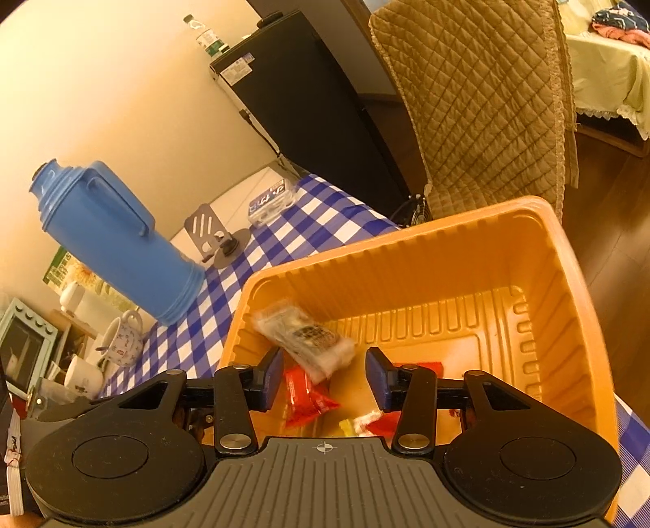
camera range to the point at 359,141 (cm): 86.9
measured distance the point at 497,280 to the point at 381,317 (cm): 10.7
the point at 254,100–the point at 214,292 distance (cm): 56.2
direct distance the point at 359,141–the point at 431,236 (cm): 77.4
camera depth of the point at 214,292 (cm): 45.6
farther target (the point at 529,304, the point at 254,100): point at 254,100
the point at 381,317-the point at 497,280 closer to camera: point at 497,280
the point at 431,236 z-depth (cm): 20.9
